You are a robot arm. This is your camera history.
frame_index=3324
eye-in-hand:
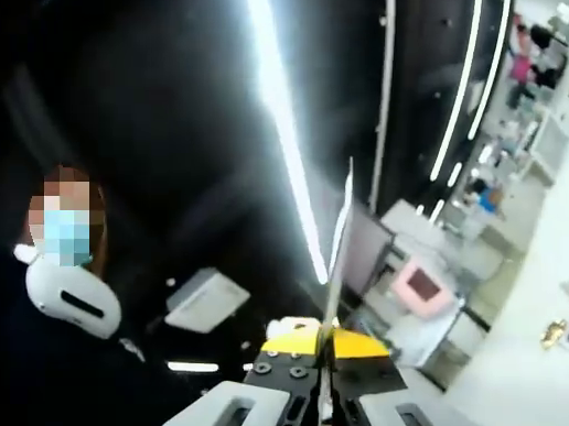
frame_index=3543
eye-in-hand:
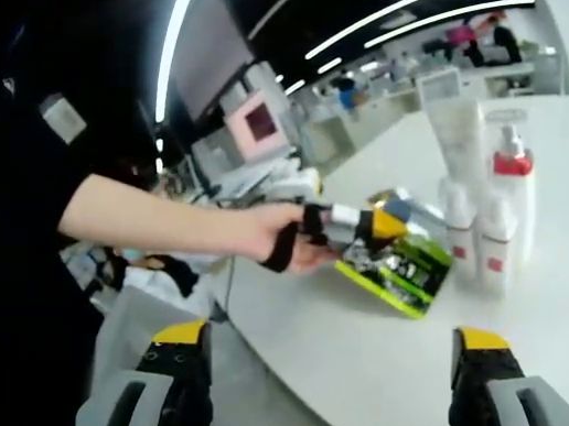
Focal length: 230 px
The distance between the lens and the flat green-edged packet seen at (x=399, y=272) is 0.23 m.
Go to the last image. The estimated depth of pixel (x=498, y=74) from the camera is 1.18 m.
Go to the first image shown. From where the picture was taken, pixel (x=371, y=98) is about 2.70 m away.
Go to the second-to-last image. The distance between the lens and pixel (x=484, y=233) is 2.45 m.
